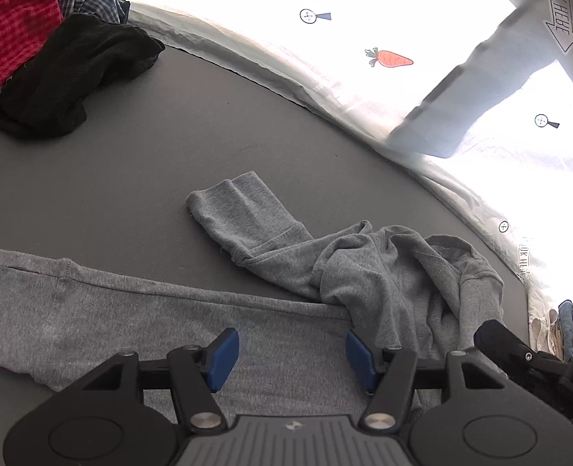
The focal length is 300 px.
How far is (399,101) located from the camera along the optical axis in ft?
1.36

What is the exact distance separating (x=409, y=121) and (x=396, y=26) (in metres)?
0.16

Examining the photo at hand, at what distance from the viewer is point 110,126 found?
278 mm

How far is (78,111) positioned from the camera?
25.0cm

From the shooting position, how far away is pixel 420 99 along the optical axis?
397 mm

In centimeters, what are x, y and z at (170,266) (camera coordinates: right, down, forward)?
(-9.9, 2.7, 23.4)

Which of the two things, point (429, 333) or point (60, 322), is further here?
point (429, 333)

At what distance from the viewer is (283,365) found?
22.4cm

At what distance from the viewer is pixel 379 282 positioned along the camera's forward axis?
255mm

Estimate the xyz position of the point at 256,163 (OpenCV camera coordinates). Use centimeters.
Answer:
(-3.5, -8.2, 34.0)

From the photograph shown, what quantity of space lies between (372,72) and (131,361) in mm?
470

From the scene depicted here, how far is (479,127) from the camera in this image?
1.251 feet

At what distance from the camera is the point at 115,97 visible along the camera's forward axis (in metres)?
0.30

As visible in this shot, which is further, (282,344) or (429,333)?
(429,333)

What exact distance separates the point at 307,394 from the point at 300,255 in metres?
0.13

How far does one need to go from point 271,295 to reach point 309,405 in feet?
0.34

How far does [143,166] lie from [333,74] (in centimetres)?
32.9

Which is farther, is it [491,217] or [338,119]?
[491,217]

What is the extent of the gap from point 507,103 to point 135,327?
1.813 ft

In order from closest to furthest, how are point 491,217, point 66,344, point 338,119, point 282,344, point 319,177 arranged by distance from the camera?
point 66,344
point 282,344
point 319,177
point 338,119
point 491,217

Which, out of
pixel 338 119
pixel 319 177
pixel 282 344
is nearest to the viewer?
pixel 282 344

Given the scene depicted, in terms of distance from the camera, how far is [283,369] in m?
0.22

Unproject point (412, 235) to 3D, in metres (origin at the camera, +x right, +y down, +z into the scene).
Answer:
(0.149, 0.000, 0.328)
